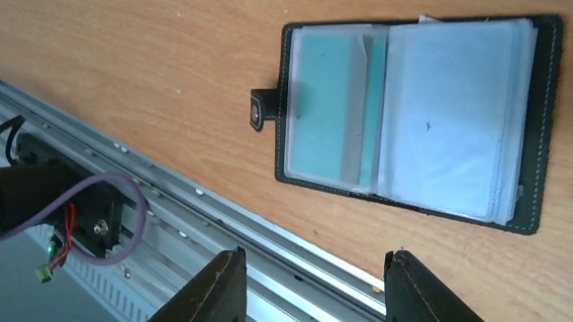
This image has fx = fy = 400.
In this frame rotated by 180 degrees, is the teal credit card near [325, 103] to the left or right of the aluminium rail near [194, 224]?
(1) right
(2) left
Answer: 2
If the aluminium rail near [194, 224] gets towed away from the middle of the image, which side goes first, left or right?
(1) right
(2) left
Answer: 2
